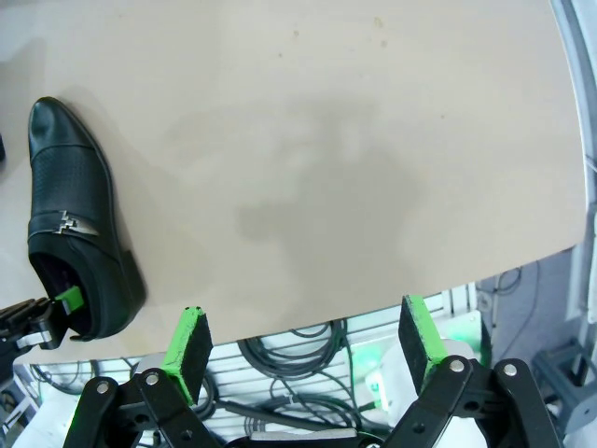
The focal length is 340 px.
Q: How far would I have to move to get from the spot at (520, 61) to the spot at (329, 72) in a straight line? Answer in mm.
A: approx. 206 mm
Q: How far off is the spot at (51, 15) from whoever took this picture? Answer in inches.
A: approx. 10.5 in
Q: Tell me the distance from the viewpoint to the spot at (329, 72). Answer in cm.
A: approx. 28.8 cm
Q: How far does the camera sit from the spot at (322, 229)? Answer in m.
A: approx. 0.333 m
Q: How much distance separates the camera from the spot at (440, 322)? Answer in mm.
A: approx. 515 mm
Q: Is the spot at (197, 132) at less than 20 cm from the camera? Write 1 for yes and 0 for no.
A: 0
